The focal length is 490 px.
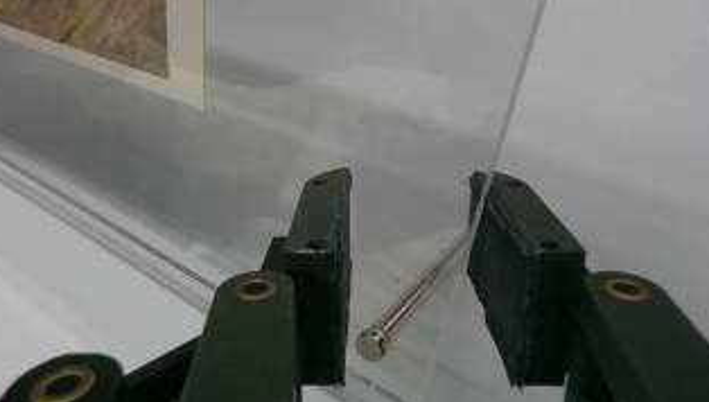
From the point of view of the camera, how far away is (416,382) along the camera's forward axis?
0.141 metres

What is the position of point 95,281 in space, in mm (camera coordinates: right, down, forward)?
(-94, 29, 183)

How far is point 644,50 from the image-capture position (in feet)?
0.660

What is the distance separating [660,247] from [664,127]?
52 mm

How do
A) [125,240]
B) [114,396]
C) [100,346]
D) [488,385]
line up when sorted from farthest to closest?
[125,240] > [100,346] > [488,385] > [114,396]

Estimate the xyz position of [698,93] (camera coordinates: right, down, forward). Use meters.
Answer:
(0.135, -0.042, 0.185)

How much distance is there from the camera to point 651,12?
21.3 cm

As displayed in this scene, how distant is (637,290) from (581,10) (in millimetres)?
193

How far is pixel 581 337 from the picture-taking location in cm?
7.2

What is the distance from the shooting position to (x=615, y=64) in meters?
0.200

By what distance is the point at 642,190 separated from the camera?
16.7 cm

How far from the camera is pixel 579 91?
19.5 centimetres

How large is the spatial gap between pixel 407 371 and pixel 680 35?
7.25 inches

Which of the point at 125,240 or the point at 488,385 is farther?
the point at 125,240

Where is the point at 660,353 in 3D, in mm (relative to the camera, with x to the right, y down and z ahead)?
(37, 18, 58)

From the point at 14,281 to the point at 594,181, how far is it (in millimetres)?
216

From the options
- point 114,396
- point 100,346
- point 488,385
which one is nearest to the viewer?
point 114,396

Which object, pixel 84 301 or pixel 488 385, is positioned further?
pixel 84 301

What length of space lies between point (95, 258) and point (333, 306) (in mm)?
145

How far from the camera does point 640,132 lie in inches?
7.07

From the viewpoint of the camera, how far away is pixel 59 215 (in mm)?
205

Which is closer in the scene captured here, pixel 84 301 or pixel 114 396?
pixel 114 396

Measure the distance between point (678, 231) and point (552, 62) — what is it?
88 mm
